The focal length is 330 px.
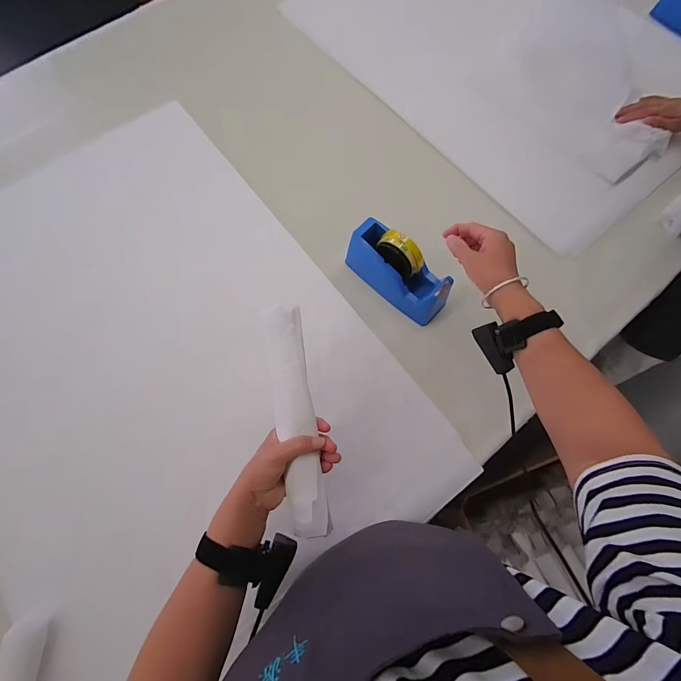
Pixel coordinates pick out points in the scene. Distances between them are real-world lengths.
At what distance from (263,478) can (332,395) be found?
23.1 centimetres

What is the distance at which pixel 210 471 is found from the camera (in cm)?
68.1

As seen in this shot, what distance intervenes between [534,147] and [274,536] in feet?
3.082

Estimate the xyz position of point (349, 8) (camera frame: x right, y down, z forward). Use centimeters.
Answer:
(3.1, -111.2, 110.0)

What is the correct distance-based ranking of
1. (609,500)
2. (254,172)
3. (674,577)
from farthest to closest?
1. (254,172)
2. (609,500)
3. (674,577)

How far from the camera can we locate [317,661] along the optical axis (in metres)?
0.224

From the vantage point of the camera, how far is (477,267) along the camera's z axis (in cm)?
43.6

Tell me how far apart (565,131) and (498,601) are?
89.8 cm

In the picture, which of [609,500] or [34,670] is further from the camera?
[34,670]

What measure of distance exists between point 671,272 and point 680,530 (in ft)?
2.034

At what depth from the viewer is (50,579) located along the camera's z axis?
48.9cm

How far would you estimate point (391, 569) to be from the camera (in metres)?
0.307

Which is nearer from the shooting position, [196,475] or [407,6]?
[196,475]

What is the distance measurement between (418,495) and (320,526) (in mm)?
222

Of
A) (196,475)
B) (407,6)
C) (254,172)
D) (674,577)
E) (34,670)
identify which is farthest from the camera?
(407,6)

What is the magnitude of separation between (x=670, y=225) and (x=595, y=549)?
29.41 inches

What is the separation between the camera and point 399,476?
546 millimetres

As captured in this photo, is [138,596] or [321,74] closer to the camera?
[138,596]

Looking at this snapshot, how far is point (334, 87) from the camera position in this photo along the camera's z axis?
77.8cm

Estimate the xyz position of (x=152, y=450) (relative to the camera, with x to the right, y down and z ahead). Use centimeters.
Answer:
(-34.4, 20.1, 60.2)

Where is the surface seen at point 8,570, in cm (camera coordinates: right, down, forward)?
(-49.1, 34.0, 48.6)

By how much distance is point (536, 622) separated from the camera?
0.679 feet

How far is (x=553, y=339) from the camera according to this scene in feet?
1.199
